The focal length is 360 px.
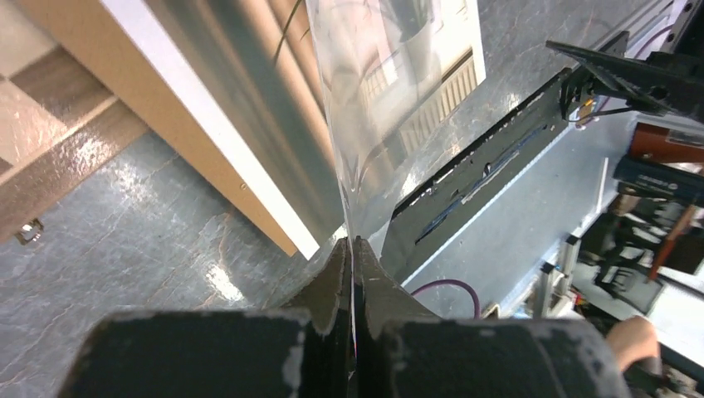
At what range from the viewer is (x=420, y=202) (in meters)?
0.454

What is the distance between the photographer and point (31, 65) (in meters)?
0.168

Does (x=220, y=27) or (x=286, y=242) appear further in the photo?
(x=286, y=242)

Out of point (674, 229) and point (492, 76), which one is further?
point (674, 229)

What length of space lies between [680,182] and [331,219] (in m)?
0.961

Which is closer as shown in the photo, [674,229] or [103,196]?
[103,196]

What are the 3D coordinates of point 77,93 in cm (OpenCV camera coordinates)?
(-14.4, -5.5, 18.2)

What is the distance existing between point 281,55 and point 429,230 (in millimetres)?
318

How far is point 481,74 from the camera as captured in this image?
0.420 meters

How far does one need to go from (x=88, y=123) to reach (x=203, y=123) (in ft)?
0.193

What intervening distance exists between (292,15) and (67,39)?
0.126 metres

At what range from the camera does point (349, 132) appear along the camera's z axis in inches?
12.35

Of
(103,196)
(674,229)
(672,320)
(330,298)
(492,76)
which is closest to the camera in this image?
(330,298)

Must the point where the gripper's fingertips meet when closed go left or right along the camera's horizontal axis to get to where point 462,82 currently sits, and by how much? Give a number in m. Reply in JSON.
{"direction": "right", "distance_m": 0.120}

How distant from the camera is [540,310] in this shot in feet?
3.237

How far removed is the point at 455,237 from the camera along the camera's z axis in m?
0.542

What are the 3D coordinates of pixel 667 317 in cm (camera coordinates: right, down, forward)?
(284.9, 107.3, 327.6)

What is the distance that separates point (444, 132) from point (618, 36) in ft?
1.426

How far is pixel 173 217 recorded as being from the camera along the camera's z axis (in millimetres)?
266

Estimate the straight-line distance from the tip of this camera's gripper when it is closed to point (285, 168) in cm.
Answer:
14.9

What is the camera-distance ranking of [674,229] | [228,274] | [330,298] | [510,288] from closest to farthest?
[330,298]
[228,274]
[510,288]
[674,229]

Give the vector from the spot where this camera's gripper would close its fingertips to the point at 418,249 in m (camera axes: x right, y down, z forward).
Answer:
(0.085, 0.048, 0.342)

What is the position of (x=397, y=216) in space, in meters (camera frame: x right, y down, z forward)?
(0.047, 0.020, 0.435)

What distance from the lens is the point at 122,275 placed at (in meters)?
0.260

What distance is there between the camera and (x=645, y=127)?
894mm

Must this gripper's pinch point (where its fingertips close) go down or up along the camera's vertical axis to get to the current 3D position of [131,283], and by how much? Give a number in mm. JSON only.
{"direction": "down", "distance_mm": 44}

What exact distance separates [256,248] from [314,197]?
7.1 centimetres
